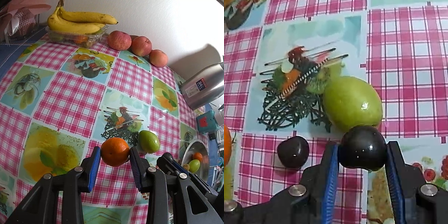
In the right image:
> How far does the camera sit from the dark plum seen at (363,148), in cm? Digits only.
11
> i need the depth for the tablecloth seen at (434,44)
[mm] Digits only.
189
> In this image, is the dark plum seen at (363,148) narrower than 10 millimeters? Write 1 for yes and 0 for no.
0
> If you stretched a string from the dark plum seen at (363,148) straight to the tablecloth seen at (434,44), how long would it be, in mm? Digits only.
124
